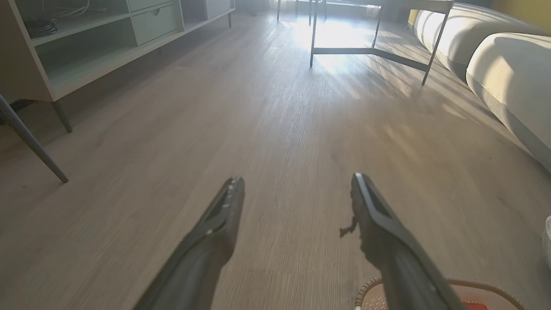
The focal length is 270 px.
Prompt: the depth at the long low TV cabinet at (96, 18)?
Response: Roughly 1141 mm from the viewpoint.

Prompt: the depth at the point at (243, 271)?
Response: Roughly 626 mm from the viewpoint.

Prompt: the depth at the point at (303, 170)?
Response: Roughly 904 mm from the viewpoint.

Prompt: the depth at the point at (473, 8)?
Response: Roughly 1794 mm from the viewpoint.

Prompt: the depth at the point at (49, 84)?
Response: Roughly 974 mm from the viewpoint.

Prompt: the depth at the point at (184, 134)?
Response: Roughly 1081 mm from the viewpoint.

